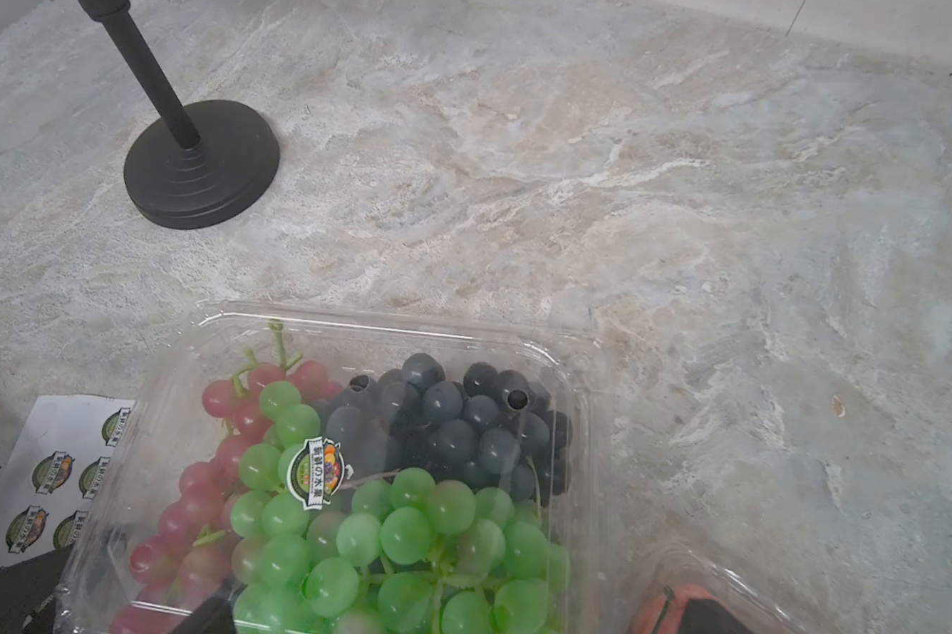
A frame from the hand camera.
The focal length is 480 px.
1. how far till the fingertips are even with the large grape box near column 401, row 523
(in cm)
6.9cm
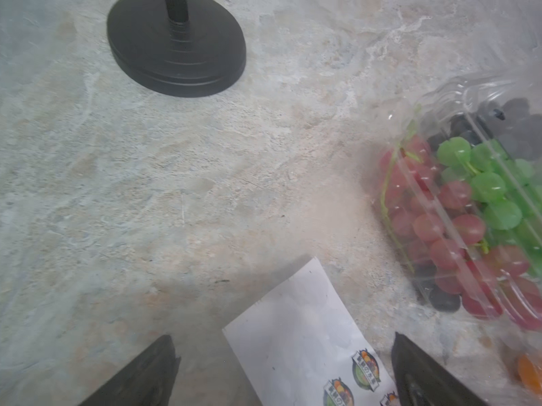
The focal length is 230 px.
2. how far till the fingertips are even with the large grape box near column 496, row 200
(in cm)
6.8cm
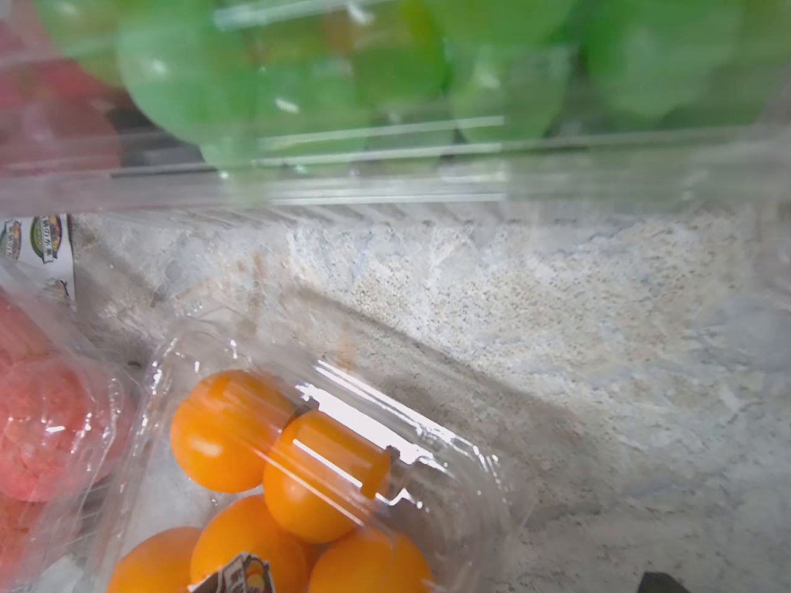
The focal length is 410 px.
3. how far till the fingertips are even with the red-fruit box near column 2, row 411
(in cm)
4.1cm
